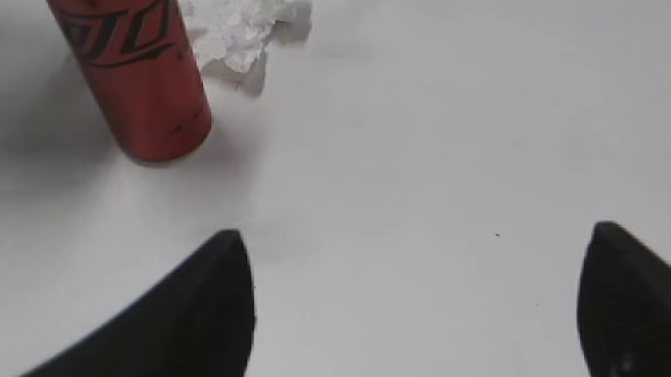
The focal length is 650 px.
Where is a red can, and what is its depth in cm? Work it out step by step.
Pixel: (120, 28)
Edge pixels: (72, 52), (178, 1)
Size in pixels = √((178 - 72)² + (52 - 1)²) = 118 px
Physical size ≈ 5.4 cm
Depth = focal length × physical size / size in pixels = 650 × 5.4 / 118 = 29.7 cm
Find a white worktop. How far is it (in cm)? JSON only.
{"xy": [532, 88], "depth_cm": 44.1}
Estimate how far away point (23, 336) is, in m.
0.312
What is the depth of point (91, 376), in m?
0.075
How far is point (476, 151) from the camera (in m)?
0.403
